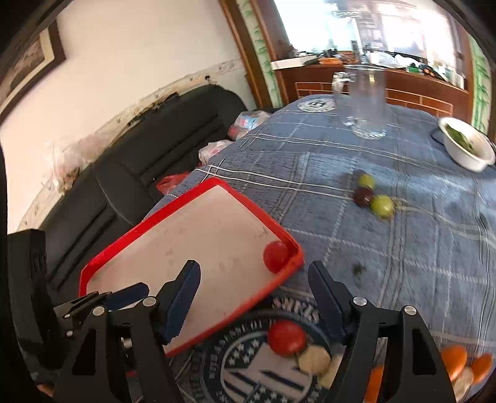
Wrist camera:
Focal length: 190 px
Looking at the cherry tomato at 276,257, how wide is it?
2.7 centimeters
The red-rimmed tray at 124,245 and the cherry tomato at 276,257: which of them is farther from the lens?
the red-rimmed tray
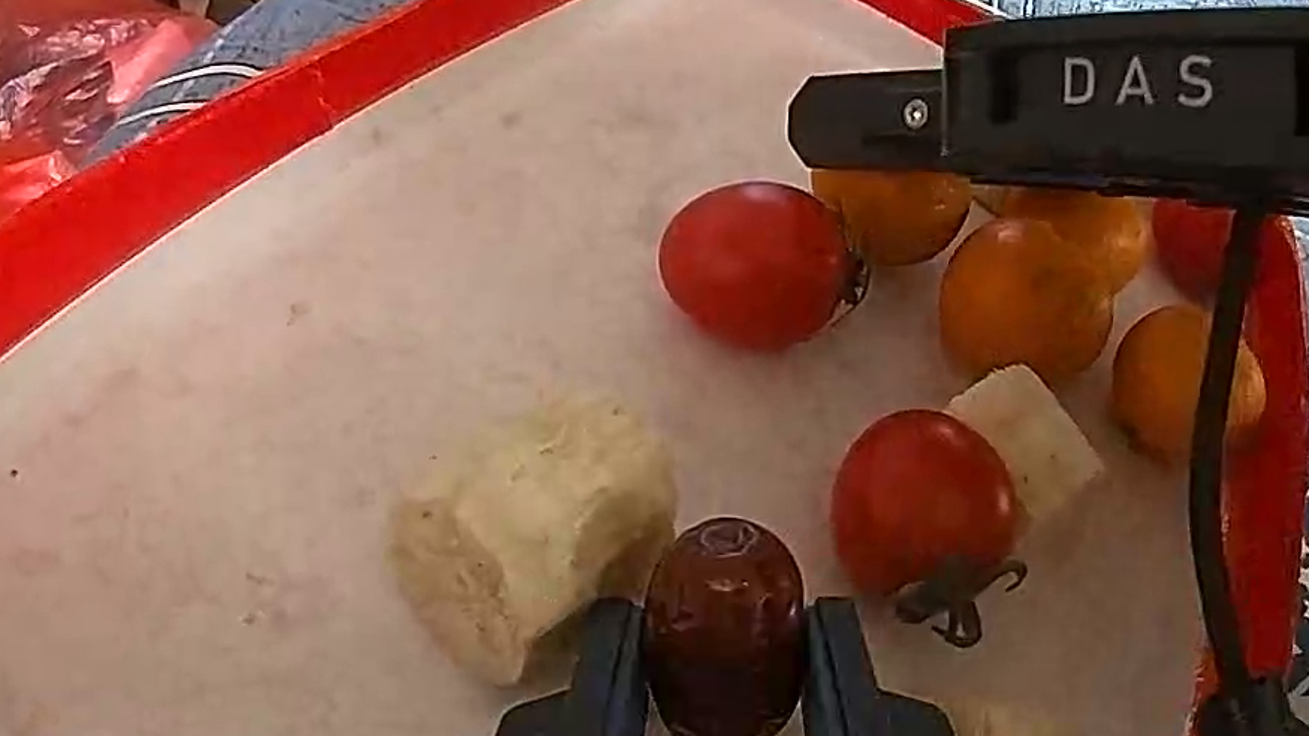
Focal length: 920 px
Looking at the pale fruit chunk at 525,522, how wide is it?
2.5 centimeters
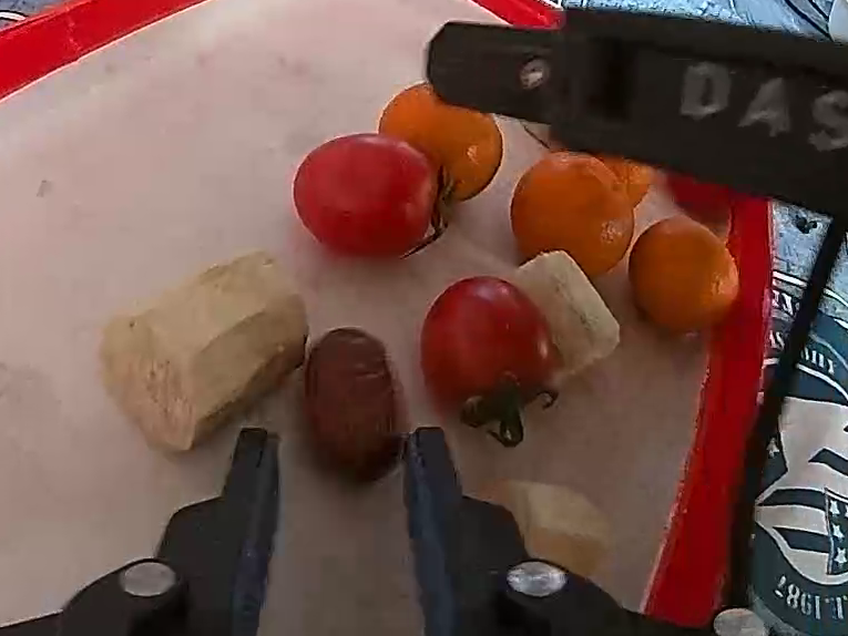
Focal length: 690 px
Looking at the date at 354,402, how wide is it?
2.0 centimeters
